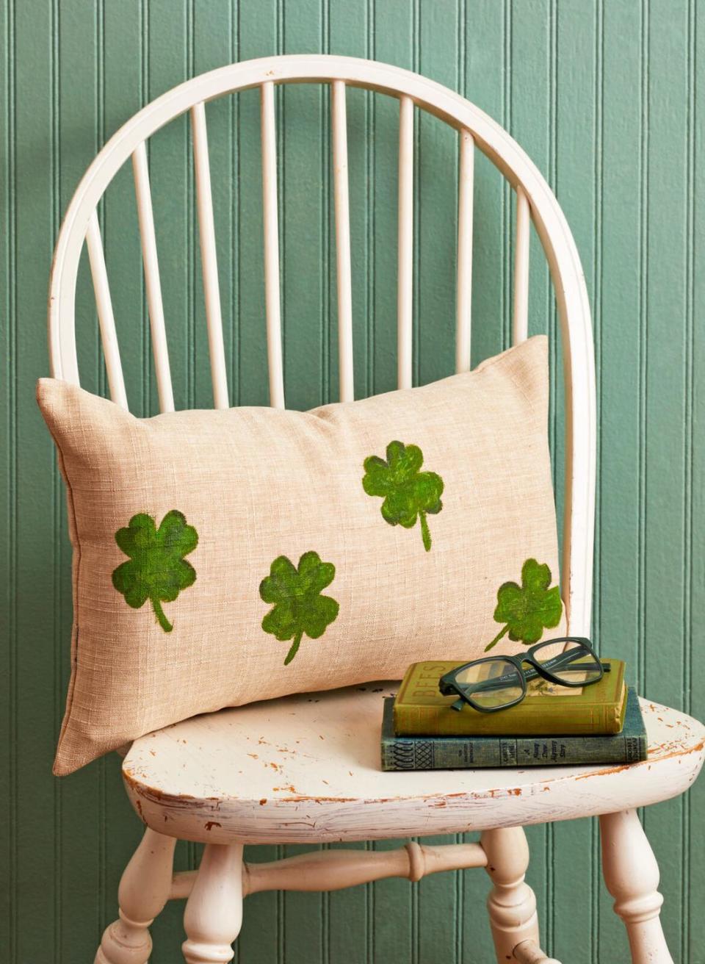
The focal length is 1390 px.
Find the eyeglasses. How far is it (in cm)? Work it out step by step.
Pixel: (513, 679)
Opposite edges: (442, 692), (608, 663)
Span in pixels = √((608 − 442)² + (692 − 663)²) = 169 px
Physical span ≈ 12.5 cm
Distance from the camera = focal length × physical span ÷ span in pixels = 1390 × 12.5 ÷ 169 = 102.8 cm
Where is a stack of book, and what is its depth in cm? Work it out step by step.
Pixel: (512, 727)
Opposite edges: (383, 727), (642, 723)
Span in pixels = √((642 − 383)² + (727 − 723)²) = 259 px
Physical span ≈ 18.4 cm
Distance from the camera = focal length × physical span ÷ span in pixels = 1390 × 18.4 ÷ 259 = 98.7 cm
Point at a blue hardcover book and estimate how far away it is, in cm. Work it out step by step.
Pixel: (512, 746)
Opposite edges: (382, 752), (645, 741)
Span in pixels = √((645 − 382)² + (752 − 741)²) = 263 px
Physical span ≈ 18.8 cm
Distance from the camera = focal length × physical span ÷ span in pixels = 1390 × 18.8 ÷ 263 = 99.4 cm
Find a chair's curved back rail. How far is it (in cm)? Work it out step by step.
Pixel: (468, 137)
Opposite edges: (98, 156), (593, 368)
Span in pixels = √((593 − 98)² + (368 − 156)²) = 538 px
Physical span ≈ 49.6 cm
Distance from the camera = focal length × physical span ÷ span in pixels = 1390 × 49.6 ÷ 538 = 128.1 cm
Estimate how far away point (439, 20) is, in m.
1.39
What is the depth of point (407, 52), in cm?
139.5
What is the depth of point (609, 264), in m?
1.42
